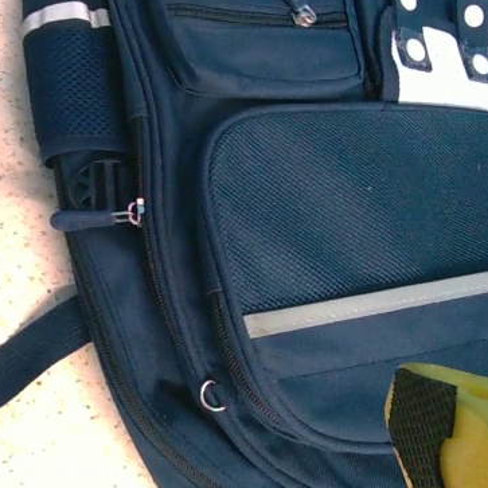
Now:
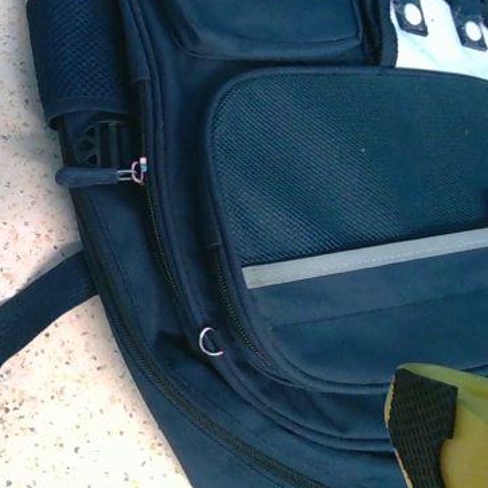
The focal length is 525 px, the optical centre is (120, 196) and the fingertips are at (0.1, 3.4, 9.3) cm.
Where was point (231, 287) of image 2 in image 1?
[233, 336]
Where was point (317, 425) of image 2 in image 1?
out of view
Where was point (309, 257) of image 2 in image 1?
[316, 303]
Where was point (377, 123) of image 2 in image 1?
[383, 159]
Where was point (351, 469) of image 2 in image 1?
out of view
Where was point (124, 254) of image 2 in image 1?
[119, 300]
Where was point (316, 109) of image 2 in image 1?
[319, 147]
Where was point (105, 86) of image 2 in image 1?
[102, 124]
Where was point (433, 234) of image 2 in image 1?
[450, 276]
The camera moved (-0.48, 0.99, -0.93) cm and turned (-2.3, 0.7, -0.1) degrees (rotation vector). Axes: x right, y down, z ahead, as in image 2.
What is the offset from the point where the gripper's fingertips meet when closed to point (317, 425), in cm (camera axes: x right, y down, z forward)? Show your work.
Match in image 1: out of view, so can't triangulate
Depth by eye ~ 23.2 cm
Right of the camera = (x - centre x) * depth / focal length = (317 - 120) * 23.2 / 525 = 8.7 cm
Down from the camera = (y - centre y) * depth / focal length = (425 - 196) * 23.2 / 525 = 10.1 cm
Offset = (right, down, depth) - fingertips = (8.7, 10.1, 23.2) - (0.1, 3.4, 9.3) = (8.6, 6.7, 13.9) cm
Would the fingertips close on that exact spot? no
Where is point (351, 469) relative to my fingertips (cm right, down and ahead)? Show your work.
Match in image 1: out of view, so can't triangulate
Depth by eye ~ 24.1 cm
Right of the camera ~ 10.7 cm
Down from the camera ~ 12.7 cm
Offset = (right, down, depth) - fingertips = (10.7, 12.7, 24.1) - (0.1, 3.4, 9.3) = (10.6, 9.3, 14.8) cm
Would the fingertips close on that exact spot? no
